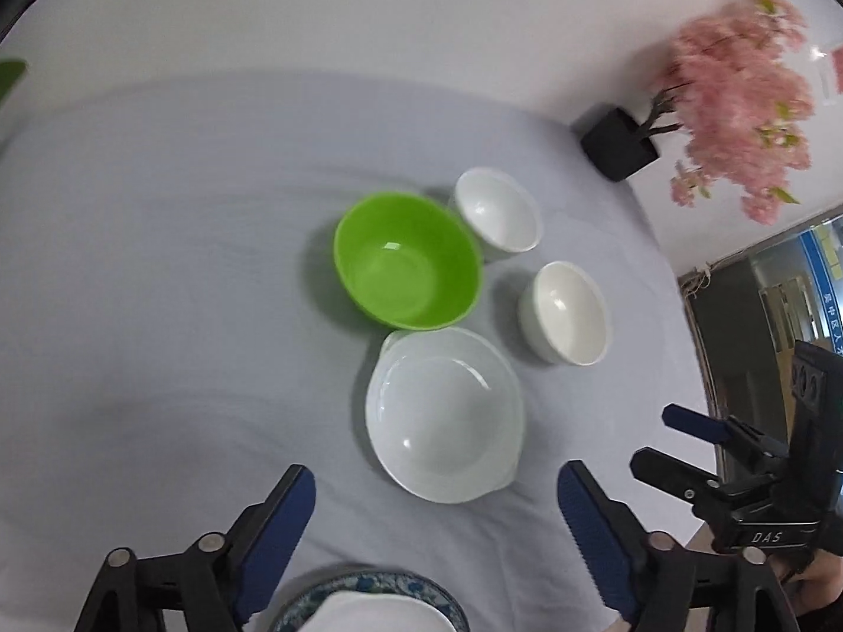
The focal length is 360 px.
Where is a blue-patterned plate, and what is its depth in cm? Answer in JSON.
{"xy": [367, 580], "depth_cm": 23.2}
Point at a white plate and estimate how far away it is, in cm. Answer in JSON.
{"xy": [446, 428], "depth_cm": 28.8}
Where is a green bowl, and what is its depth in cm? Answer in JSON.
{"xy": [406, 257], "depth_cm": 30.7}
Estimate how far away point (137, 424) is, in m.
0.184
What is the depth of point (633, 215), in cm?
55.1
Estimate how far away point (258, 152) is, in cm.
26.6
